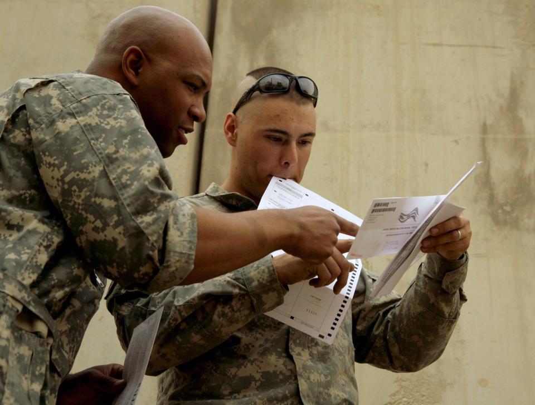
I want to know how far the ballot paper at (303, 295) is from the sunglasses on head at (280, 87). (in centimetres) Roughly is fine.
roughly 46 centimetres
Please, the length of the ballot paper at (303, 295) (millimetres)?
roughly 294 millimetres
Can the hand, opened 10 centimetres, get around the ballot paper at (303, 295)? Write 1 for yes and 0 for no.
0
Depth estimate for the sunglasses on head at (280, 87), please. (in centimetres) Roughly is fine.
roughly 201 centimetres
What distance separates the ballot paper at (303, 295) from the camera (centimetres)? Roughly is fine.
roughly 178 centimetres
